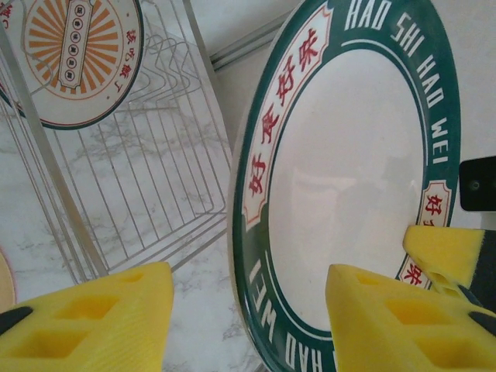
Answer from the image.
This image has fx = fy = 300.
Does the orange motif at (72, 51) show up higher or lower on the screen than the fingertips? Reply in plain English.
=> The orange motif at (72, 51) is higher in the picture.
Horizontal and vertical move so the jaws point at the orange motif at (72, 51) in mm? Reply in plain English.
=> To point right at the orange motif at (72, 51), I need to shift 179 mm to the left and 41 mm up.
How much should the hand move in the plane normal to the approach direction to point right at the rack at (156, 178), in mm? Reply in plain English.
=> The alignment correction needed for the rack at (156, 178) in the gripper's frame is 156 mm to the left and 162 mm down.
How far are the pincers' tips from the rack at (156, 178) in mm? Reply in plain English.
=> The separation between the fingertips and the rack at (156, 178) measures 427 mm.
